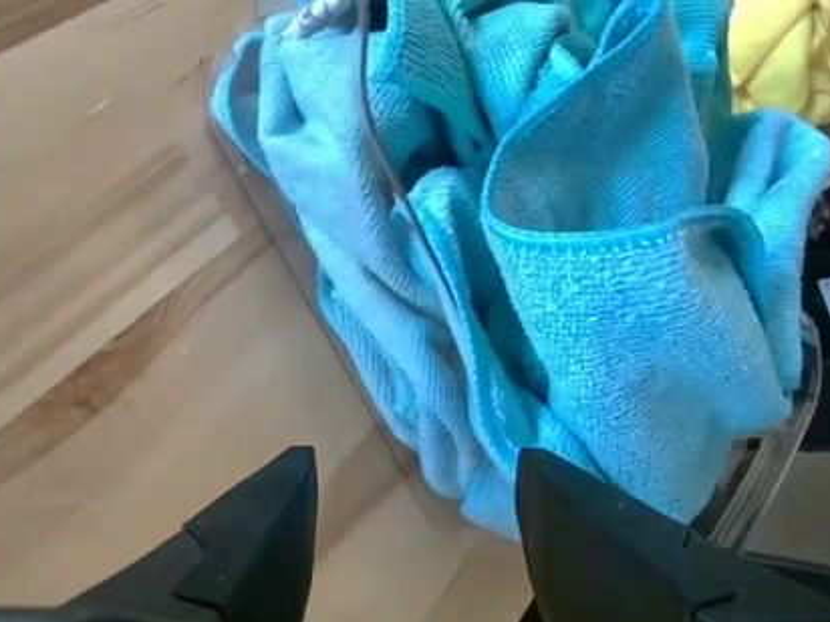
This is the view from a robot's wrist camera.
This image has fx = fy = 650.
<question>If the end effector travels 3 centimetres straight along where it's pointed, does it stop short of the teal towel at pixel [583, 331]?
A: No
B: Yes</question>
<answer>B</answer>
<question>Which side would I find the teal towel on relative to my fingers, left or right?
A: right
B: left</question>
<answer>A</answer>
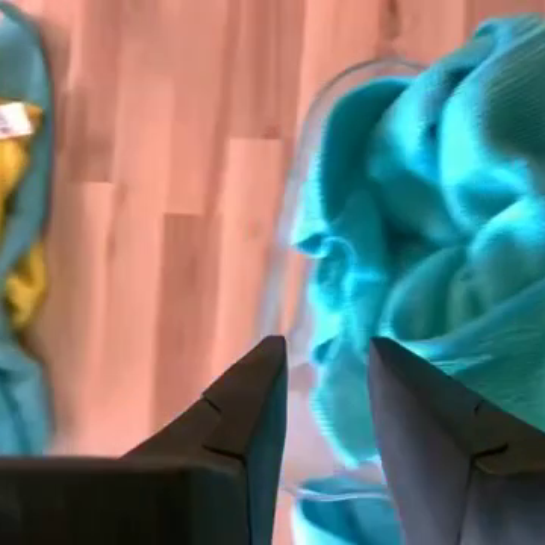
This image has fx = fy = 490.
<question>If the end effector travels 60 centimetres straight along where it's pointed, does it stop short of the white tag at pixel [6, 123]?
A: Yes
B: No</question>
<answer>B</answer>
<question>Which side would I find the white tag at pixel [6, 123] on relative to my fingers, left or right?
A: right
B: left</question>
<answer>B</answer>
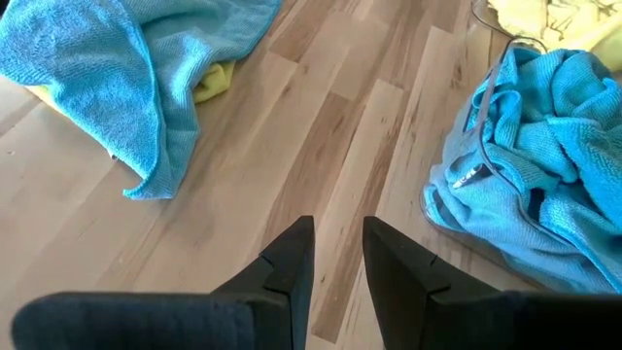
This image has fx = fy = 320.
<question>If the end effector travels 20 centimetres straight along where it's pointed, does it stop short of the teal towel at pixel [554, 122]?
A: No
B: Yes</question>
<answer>A</answer>
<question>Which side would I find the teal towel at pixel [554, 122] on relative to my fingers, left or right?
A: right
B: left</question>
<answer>A</answer>
